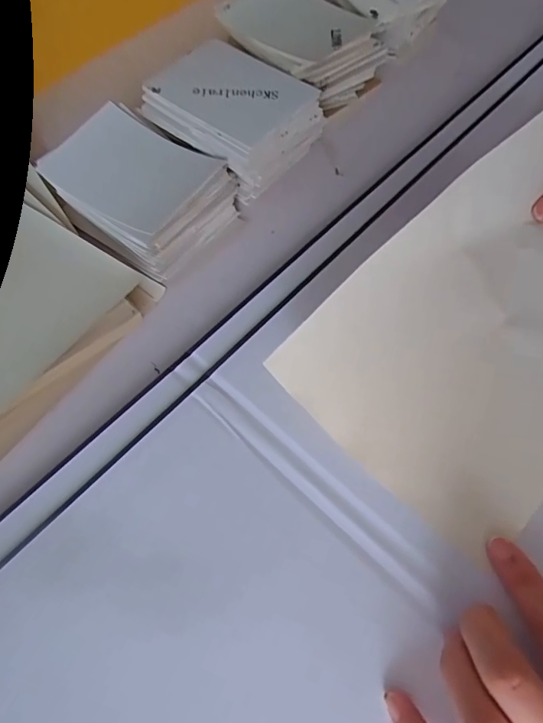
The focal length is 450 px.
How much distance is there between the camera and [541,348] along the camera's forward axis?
25.7cm

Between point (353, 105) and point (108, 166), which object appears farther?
point (353, 105)

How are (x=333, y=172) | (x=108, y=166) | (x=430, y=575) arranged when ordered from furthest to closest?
(x=333, y=172)
(x=108, y=166)
(x=430, y=575)

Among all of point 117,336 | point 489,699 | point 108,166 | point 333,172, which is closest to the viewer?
point 489,699

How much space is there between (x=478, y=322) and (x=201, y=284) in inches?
7.40

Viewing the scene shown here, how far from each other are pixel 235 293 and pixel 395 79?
26.3 cm

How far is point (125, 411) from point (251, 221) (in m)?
0.175

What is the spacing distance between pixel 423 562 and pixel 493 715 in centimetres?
6.7

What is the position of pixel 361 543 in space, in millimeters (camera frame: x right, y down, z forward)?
(47, 94, 233)

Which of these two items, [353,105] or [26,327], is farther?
[353,105]

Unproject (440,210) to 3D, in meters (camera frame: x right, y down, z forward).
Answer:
(0.097, -0.087, 0.258)

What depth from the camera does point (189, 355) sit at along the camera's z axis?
0.945 ft

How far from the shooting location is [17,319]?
0.324 meters

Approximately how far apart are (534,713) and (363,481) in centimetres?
11.2

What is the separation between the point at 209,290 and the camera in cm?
33.1

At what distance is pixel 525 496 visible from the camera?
235mm

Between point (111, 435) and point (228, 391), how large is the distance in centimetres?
7.3

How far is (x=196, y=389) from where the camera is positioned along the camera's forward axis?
0.273 meters

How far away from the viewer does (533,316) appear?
265 millimetres

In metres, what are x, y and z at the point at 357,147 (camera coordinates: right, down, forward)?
(0.073, -0.181, 0.381)

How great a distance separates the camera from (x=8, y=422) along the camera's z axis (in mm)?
276

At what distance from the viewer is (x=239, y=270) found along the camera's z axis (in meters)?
0.340

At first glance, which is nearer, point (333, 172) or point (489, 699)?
point (489, 699)
